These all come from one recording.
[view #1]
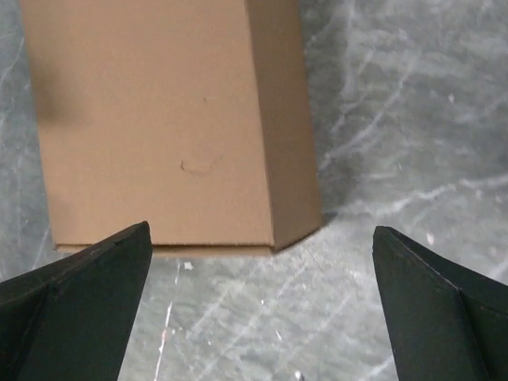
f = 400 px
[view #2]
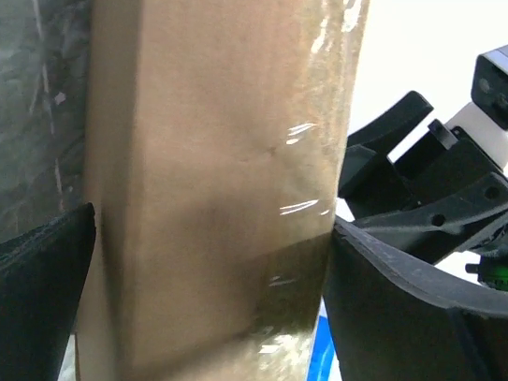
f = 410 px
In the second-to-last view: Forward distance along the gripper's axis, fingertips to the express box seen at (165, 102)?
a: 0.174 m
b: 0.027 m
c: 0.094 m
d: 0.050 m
c
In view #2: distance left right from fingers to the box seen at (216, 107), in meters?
0.006 m to the right
